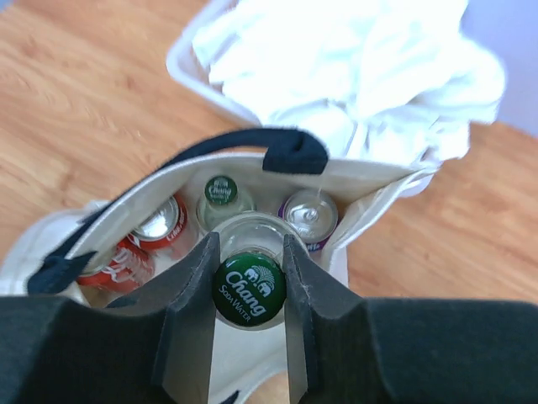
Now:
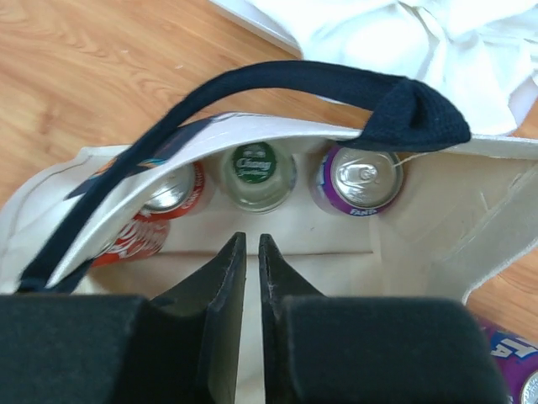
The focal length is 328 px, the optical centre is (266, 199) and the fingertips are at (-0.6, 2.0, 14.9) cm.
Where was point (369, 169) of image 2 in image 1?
[312, 211]
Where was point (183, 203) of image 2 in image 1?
[167, 234]
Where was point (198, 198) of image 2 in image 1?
[180, 233]
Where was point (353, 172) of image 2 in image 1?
[300, 214]
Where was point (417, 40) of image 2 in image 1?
[342, 124]
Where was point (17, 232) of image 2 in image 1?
[35, 248]
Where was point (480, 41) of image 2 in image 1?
[388, 127]
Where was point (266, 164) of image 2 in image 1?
[227, 190]
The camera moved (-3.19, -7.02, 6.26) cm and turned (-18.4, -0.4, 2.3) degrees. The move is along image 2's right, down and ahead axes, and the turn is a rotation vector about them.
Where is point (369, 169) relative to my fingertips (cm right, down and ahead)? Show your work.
In image 1: (312, 211)
Lens distortion: small
Corrected for the turn = (312, 211) rotated by (18.4, 0.4, -2.3) degrees = (315, 101)
Shift in y = 101 − 169 = -68 px
Pixels from centre = 101 − 199 = -98 px
Depth = (focal length × move down − pixels from centre × move ahead) / shift = (328 × (-7.02) − (-98) × 6.26) / (-68) = (-2302.56 − (-613.48)) / (-68) = -1689.08 / (-68) = 24.8 cm
Right of the camera = (x − centre x) × depth / focal length = (369 − 266) × 24.8 / 328 = 7.8 cm
Down from the camera = (y − centre y) × depth / focal length = (169 − 199) × 24.8 / 328 = -2.3 cm
Offset = (right, down, depth) − fingertips = (7.8, -2.3, 24.8) − (-0.6, 2.0, 14.9) = (8.4, -4.3, 9.9) cm
Between the fingers? no
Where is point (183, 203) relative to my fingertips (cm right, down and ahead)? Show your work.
In image 1: (167, 234)
Lens distortion: small
Corrected for the turn = (167, 234) rotated by (18.4, 0.4, -2.3) degrees = (167, 132)
Shift in y = 132 − 203 = -71 px
Pixels from centre = 132 − 199 = -67 px
Depth = (focal length × move down − pixels from centre × move ahead) / shift = (328 × (-7.02) − (-67) × 6.26) / (-71) = (-2302.56 − (-419.42)) / (-71) = -1883.14 / (-71) = 26.5 cm
Right of the camera = (x − centre x) × depth / focal length = (183 − 266) × 26.5 / 328 = -6.7 cm
Down from the camera = (y − centre y) × depth / focal length = (203 − 199) × 26.5 / 328 = 0.3 cm
Offset = (right, down, depth) − fingertips = (-6.7, 0.3, 26.5) − (-0.6, 2.0, 14.9) = (-6.1, -1.7, 11.6) cm
Between the fingers? no
